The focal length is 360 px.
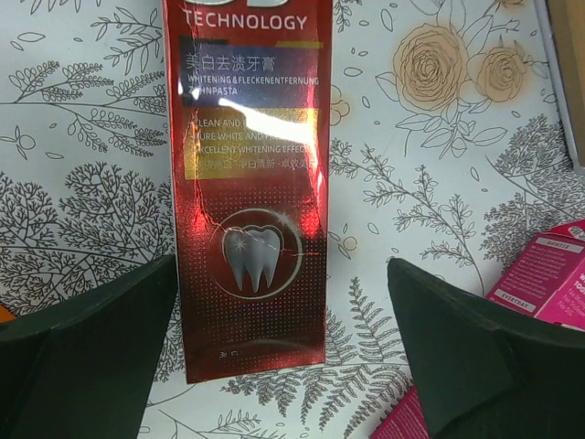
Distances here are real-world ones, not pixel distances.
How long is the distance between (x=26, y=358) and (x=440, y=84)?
0.614 feet

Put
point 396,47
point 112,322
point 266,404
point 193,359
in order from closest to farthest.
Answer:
point 112,322, point 193,359, point 396,47, point 266,404

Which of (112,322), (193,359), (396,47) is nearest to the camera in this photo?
(112,322)

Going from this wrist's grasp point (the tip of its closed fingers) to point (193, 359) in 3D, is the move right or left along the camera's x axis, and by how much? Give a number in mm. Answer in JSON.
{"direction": "left", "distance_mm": 32}

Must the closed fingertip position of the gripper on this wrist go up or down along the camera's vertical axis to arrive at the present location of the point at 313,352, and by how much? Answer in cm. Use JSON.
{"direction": "down", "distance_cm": 3.2}

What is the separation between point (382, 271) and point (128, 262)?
0.125 meters

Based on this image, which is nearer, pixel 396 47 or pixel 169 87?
pixel 169 87

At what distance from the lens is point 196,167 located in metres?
0.116

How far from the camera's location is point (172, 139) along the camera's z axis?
0.370ft

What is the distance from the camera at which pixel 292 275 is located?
13.0 centimetres

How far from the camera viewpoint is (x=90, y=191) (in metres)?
0.150

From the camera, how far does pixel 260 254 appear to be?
126 mm

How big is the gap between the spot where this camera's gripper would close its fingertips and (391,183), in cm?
7.2

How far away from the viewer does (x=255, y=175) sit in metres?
0.120

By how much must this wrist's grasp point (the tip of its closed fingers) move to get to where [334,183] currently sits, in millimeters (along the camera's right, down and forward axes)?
(25, -37, 23)

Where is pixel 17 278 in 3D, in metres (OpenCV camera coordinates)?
(-0.114, 0.024, 0.152)

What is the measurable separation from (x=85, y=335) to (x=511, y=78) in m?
0.213

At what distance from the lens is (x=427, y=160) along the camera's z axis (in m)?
0.180

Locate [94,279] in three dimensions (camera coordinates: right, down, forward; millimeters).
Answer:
(-85, 25, 158)

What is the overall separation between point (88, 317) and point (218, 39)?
8.7cm

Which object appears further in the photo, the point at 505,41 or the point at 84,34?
the point at 505,41

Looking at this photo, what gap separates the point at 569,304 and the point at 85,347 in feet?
0.691

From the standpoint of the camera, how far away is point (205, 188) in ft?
0.386

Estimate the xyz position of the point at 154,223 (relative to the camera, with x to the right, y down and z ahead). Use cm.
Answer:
(-5.8, 0.0, 15.9)

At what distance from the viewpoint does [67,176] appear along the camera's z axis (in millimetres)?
147

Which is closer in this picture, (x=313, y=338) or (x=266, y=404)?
(x=313, y=338)

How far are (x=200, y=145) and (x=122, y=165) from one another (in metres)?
0.055
